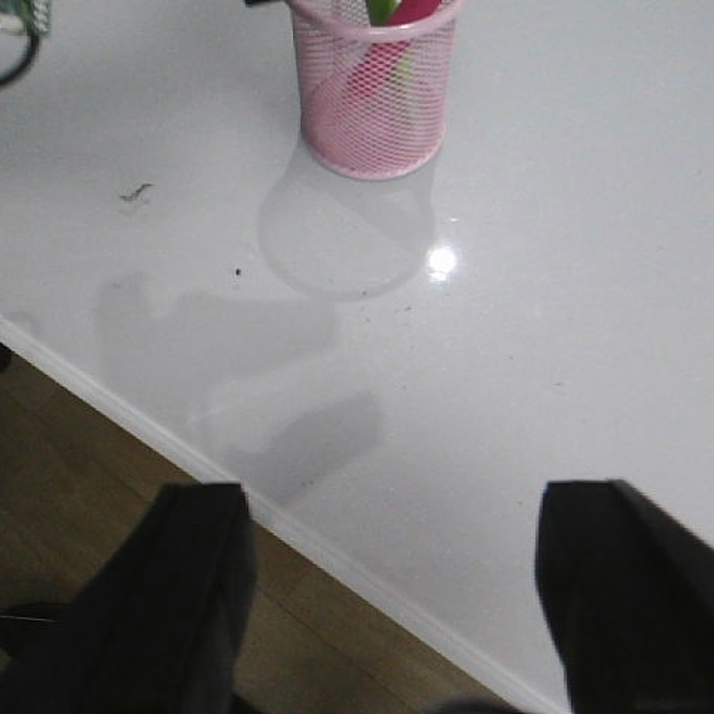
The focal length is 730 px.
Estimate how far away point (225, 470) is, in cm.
32.4
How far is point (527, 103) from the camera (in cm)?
42.5
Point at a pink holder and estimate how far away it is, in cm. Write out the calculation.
Location: (374, 82)
Edge pixels: (299, 89), (445, 89)
Apparent size = 445 - 299 = 146 px
Real size ≈ 7.2 cm
Distance from the camera = focal length × real size / apparent size = 730 × 7.2 / 146 = 36.0 cm
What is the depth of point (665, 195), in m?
0.397
